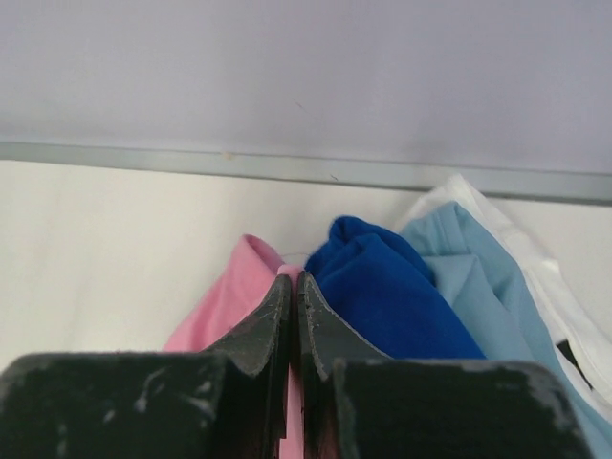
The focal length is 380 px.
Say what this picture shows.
A black gripper is held over several pieces of coloured fabric lying on a white surface.
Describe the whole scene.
Pink, dark blue, pale blue and white fabrics lie next to each other on a plain white surface. A black gripper reaches in from the bottom edge and covers part of them. Behind the surface is a plain light grey area with a grey strip along its base.
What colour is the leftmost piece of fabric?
The leftmost piece of fabric is pink.
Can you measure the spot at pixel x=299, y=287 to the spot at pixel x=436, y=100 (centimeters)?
16.2 cm
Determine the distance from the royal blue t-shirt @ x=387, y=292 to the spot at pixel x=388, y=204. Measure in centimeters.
13.0 cm
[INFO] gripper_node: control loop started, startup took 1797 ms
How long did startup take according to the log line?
Startup took 1797 ms.
